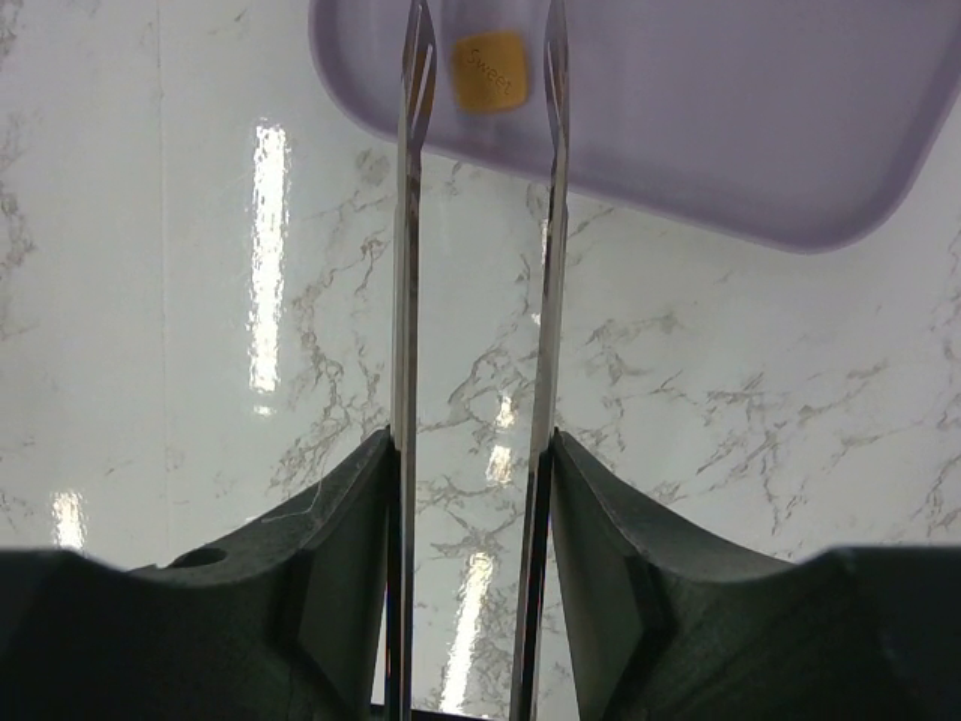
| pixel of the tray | (721, 122) |
